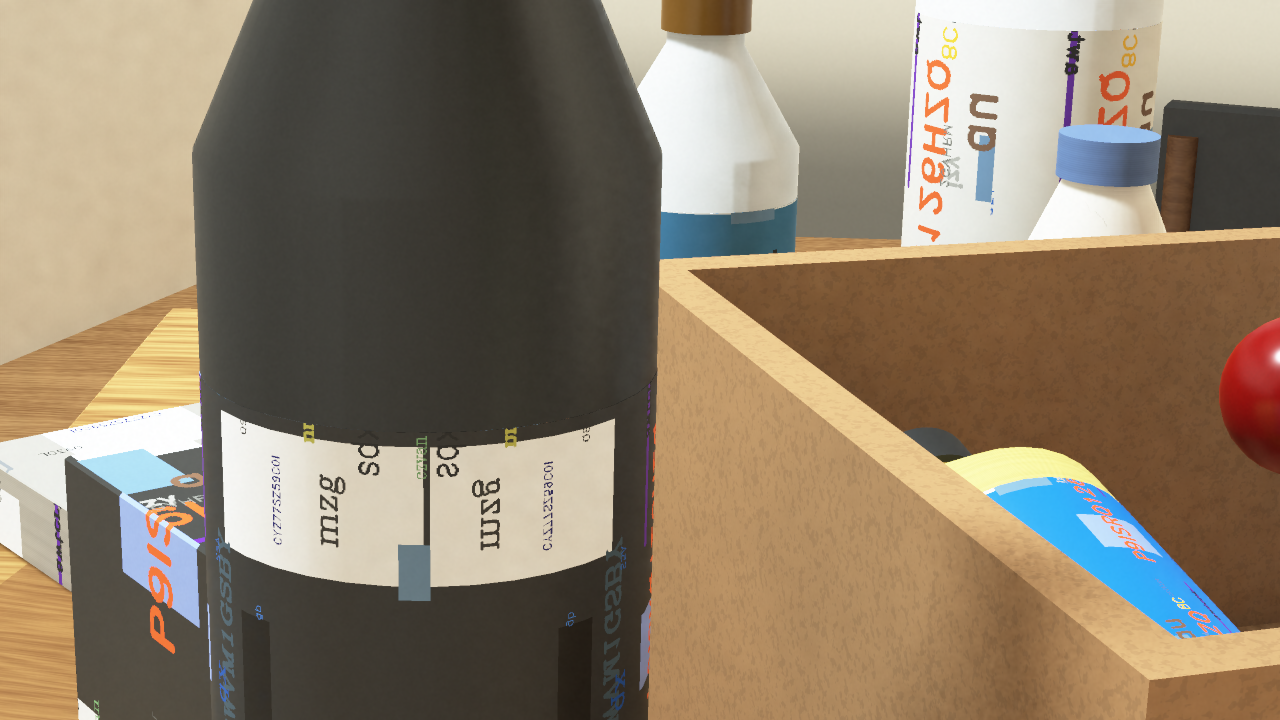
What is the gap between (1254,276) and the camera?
598 millimetres

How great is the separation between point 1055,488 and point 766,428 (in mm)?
63

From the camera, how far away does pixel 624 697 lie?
359 mm

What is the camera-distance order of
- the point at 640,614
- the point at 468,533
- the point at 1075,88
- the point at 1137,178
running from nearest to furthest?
the point at 468,533
the point at 640,614
the point at 1137,178
the point at 1075,88

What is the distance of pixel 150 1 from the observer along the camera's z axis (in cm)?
430.4

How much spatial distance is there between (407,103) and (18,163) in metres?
3.836

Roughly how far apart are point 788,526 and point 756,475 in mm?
20

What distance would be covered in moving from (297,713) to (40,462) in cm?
35.5

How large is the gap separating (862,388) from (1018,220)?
0.209 m

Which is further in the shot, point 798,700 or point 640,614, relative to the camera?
point 798,700

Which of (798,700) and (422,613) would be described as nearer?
(422,613)

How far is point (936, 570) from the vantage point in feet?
1.264

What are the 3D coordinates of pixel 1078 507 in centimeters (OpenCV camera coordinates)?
(9.2, 3.1, 45.4)

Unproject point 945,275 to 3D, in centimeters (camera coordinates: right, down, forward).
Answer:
(8.1, -2.2, 56.9)

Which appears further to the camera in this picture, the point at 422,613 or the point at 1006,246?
the point at 1006,246

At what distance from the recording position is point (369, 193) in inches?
12.39

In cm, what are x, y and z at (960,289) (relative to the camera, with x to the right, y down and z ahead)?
(8.5, -1.9, 57.2)

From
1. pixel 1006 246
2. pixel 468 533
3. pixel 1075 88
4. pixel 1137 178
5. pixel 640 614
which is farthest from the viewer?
pixel 1075 88

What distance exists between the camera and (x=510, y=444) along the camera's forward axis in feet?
1.078

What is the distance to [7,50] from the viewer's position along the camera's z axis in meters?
3.902

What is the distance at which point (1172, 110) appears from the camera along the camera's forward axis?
1985 millimetres

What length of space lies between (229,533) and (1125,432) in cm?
32.5

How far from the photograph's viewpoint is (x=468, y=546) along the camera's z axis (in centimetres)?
33.1
